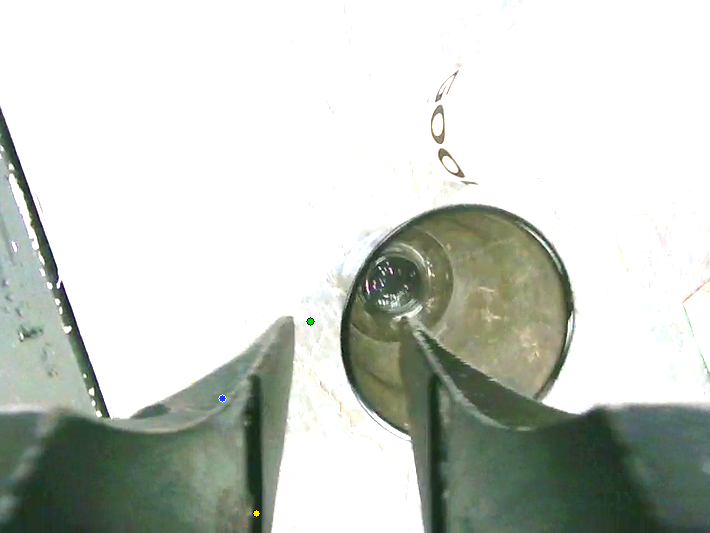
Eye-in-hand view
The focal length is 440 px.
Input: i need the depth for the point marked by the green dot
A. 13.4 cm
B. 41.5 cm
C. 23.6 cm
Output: C.
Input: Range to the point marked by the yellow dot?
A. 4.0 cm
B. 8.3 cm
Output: B.
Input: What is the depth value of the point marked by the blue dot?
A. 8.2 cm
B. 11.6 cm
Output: A.
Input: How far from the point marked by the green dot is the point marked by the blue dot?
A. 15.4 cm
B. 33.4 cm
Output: A.
